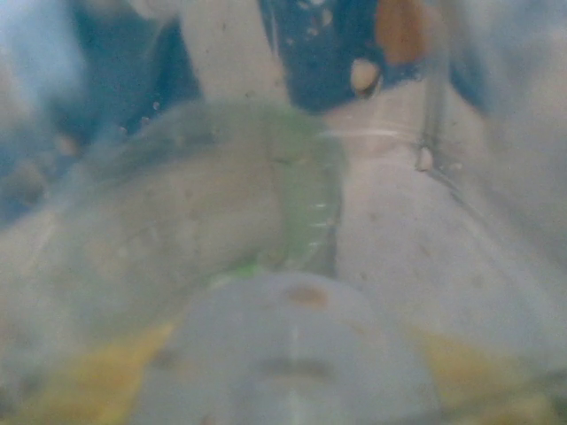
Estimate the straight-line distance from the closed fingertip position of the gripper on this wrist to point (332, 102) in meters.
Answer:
0.53

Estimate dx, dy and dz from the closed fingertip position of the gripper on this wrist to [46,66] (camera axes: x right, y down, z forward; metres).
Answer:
(-0.287, -0.211, 0.325)

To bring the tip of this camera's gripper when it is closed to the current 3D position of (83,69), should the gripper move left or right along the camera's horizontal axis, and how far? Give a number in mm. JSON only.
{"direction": "left", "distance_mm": 250}

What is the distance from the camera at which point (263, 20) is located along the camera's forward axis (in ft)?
1.49

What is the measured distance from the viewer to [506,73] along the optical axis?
0.49m

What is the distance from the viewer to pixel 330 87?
549 mm

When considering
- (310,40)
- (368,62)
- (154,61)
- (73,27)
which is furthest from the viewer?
(368,62)

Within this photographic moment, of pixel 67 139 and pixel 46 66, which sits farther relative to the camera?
pixel 67 139

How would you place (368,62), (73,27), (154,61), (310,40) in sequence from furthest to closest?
(368,62) → (310,40) → (154,61) → (73,27)

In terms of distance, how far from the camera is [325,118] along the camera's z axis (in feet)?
1.93

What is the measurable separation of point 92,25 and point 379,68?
40.5cm

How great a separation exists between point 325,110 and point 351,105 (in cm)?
4.6

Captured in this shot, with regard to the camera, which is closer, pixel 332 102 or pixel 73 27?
pixel 73 27

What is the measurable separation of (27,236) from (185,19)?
0.41 m

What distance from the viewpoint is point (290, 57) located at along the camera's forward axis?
0.50 m

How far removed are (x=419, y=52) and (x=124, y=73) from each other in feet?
1.45

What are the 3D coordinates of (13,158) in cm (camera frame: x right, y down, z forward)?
(-37.5, -7.6, 48.2)

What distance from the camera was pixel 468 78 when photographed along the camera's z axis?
55.2 centimetres

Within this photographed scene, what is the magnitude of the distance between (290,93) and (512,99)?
0.32 m

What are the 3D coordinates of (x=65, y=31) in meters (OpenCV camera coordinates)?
(-0.251, -0.210, 0.399)

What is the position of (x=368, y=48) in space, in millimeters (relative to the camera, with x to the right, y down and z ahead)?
(131, -248, 522)

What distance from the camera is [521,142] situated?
0.51m

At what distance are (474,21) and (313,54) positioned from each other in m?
0.24

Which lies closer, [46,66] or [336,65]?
[46,66]

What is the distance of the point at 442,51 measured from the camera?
1.820 feet

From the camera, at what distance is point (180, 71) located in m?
0.47

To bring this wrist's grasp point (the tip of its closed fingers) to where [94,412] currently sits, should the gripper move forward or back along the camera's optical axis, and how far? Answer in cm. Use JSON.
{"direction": "back", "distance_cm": 3.2}
